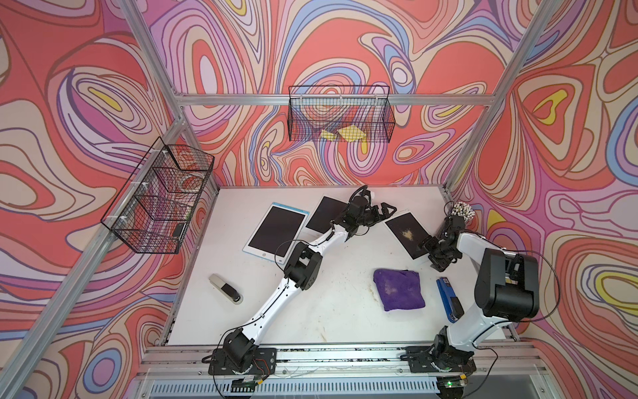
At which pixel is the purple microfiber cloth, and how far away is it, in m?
(398, 289), 0.849 m
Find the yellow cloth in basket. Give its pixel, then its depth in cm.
(351, 133), 92.6 cm
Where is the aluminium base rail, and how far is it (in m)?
(377, 371), 0.740 m
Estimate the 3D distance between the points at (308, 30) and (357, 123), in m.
0.378
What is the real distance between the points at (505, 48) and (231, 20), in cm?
88.9
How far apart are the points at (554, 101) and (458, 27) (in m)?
0.362
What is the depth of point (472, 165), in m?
1.083
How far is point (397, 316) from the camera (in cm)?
83.5
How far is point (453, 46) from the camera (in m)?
0.803
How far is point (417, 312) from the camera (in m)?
0.847
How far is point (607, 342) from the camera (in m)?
0.571
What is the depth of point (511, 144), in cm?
84.9
